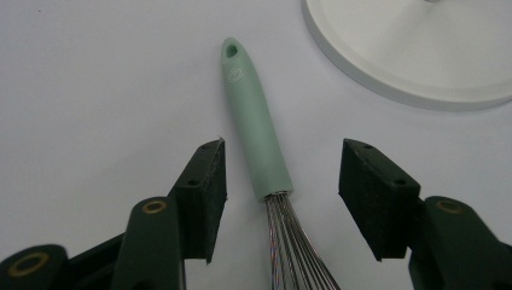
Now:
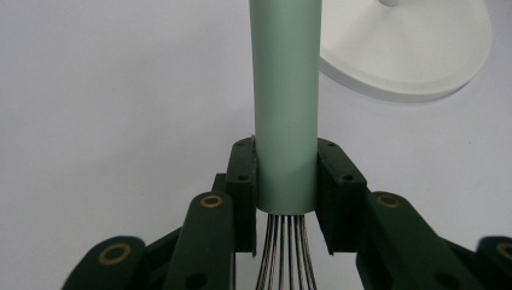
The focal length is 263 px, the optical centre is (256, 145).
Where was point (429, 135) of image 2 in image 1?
[485, 149]
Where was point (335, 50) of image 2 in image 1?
[365, 53]
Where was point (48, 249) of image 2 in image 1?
hidden
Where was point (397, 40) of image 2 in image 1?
[443, 40]
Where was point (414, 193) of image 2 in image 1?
hidden
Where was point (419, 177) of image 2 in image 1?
[474, 199]
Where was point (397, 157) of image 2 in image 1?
[446, 175]
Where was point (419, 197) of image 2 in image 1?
hidden
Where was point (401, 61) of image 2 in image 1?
[448, 63]
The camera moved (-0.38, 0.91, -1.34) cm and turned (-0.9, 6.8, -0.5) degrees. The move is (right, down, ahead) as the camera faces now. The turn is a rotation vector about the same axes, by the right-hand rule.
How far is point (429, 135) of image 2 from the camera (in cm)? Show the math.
Same point in image 1: (485, 149)
Lens distortion: small
With the camera's turn undone = (485, 149) rotated by (0.9, -6.8, 0.5) degrees = (435, 146)
Shift in y = 146 − 135 = 11 px
Pixels from centre = 146 − 145 = 1 px
Depth = (focal length × move down − pixels from centre × move ahead) ÷ shift = (263 × 0.91 − 1 × (-1.34)) ÷ 11 = (239.33 − (-1.34)) ÷ 11 = 240.67 ÷ 11 = 21.9 cm
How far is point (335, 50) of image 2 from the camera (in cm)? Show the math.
Same point in image 1: (365, 53)
Lens distortion: small
With the camera's turn undone = (365, 53) rotated by (0.9, -6.8, 0.5) degrees = (331, 53)
Shift in x = 331 − 335 = -4 px, too small to triangulate
Estimated depth ≈ 21.6 cm
